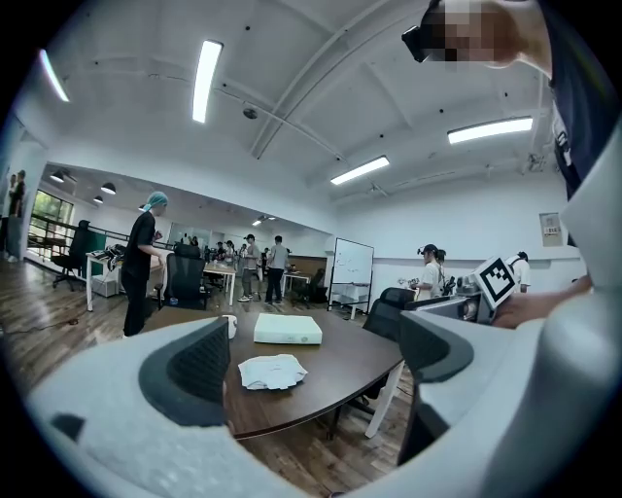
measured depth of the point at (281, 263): 12 feet
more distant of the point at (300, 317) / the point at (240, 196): the point at (240, 196)
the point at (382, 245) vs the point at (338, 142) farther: the point at (382, 245)
